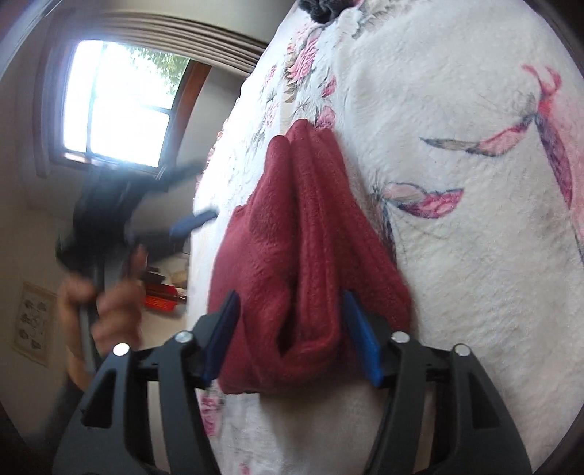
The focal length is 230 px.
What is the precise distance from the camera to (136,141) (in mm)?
1694

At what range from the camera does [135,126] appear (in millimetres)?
1576

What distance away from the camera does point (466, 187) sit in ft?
0.261

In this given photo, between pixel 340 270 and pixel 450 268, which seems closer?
pixel 450 268

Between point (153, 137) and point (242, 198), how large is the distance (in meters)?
1.963

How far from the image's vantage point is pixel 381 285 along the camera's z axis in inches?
4.42

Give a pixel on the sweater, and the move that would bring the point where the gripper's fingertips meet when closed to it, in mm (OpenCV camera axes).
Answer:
[302,237], offset (5, -38, 12)

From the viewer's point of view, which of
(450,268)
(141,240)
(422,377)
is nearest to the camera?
(422,377)

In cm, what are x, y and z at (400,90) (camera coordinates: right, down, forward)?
(7.6, -10.6, 12.0)

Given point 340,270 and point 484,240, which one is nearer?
point 484,240

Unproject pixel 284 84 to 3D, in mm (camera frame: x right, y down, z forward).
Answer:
(-20, -329, 392)

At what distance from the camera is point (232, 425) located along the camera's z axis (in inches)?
10.06

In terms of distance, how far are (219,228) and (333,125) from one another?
549mm

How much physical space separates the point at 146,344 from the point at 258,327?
2.613 metres

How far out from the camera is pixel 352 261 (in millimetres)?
130

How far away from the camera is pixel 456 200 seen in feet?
0.275

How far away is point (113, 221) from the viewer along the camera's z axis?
0.517ft

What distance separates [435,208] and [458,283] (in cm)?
3.8
